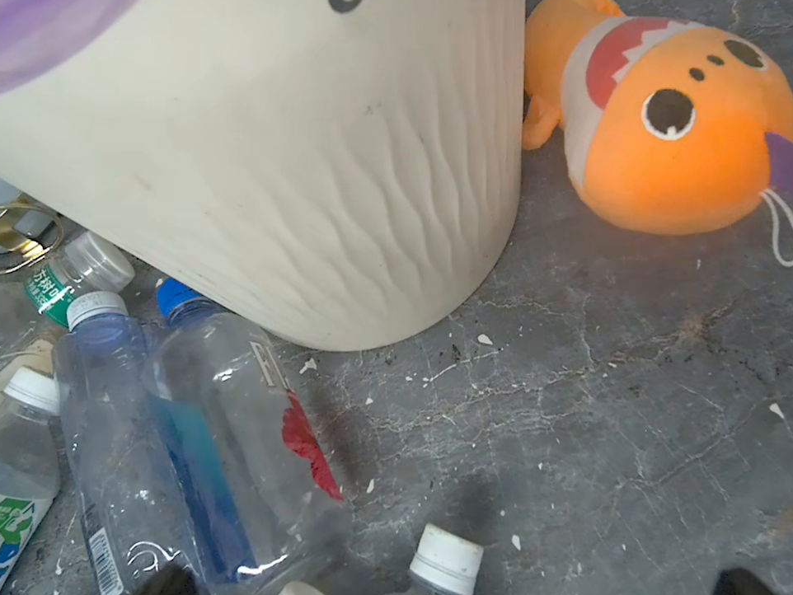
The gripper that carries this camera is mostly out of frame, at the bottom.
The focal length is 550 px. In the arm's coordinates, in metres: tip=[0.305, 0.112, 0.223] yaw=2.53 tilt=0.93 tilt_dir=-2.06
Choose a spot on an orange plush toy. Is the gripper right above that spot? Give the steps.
Orange plush toy: at (668, 100)
Going straight down, the gripper lands at: (518, 569)
Gap right in the image ≈ 0.087 m
Gap up in the image ≈ 0.187 m
Image right, in the arm's axes = (cos(yaw), sin(yaw)) = (cos(2.53), sin(2.53)) = (-0.819, 0.574)
Image up, in the arm's axes = (-sin(yaw), cos(yaw)) = (-0.574, -0.819)
Move = gap right × image right + gap up × image up = 0.087 × (-0.819, 0.574) + 0.187 × (-0.574, -0.819) = (-0.179, -0.103) m
Target = tip + move = (0.305, 0.112) + (-0.179, -0.103) = (0.126, 0.009) m
Length of the move = √((-0.179)² + (-0.103)²) = 0.207 m
Lined up (within 0.02 m)? 0.207 ≥ 0.02, so no
